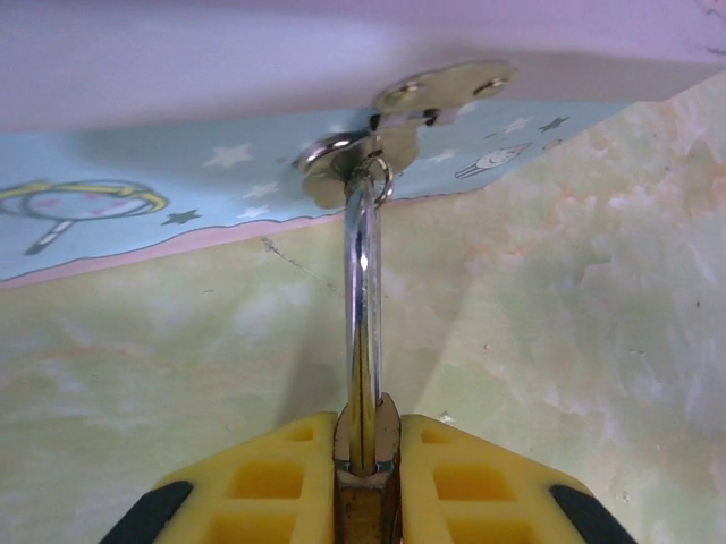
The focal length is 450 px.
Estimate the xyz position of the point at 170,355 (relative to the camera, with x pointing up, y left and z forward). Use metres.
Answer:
(-0.017, 0.040, 0.091)

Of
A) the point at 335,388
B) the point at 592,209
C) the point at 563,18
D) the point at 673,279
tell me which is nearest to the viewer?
the point at 563,18

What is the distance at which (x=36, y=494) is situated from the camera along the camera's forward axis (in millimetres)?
76

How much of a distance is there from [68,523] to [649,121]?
286 millimetres

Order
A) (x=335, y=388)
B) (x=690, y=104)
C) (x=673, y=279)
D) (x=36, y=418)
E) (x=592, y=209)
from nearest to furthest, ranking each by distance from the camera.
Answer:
(x=36, y=418) < (x=335, y=388) < (x=592, y=209) < (x=673, y=279) < (x=690, y=104)

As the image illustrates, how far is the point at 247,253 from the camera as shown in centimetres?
10.5

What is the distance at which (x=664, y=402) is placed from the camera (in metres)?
0.177

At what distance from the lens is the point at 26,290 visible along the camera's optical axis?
3.21 inches

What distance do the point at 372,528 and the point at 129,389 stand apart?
0.053m

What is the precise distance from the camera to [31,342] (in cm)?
8.0

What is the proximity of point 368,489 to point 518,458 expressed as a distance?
0.082ft

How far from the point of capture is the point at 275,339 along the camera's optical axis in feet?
0.339

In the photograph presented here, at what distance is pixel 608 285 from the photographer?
178 mm

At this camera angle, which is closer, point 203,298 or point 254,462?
point 254,462

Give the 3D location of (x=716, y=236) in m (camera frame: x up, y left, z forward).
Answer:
(0.019, -0.194, 0.242)

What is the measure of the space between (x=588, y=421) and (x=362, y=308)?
121 mm

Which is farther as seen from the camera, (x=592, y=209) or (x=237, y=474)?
(x=592, y=209)

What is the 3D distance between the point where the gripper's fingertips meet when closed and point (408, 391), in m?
0.026

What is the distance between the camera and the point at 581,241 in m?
0.175

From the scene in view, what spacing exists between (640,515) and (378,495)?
0.135m

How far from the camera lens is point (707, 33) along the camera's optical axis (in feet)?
0.252

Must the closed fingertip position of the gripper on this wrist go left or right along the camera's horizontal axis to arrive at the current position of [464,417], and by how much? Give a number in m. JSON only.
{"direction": "right", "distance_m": 0.027}

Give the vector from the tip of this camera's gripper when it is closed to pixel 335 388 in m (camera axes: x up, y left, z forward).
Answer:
(0.002, 0.008, 0.013)

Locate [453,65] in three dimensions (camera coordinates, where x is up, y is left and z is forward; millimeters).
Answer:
(24, -10, 51)

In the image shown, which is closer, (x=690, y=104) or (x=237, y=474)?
(x=237, y=474)

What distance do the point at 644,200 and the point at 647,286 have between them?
4.6cm

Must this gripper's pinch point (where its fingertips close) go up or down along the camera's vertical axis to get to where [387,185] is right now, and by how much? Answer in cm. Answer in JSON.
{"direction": "up", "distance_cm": 4.5}
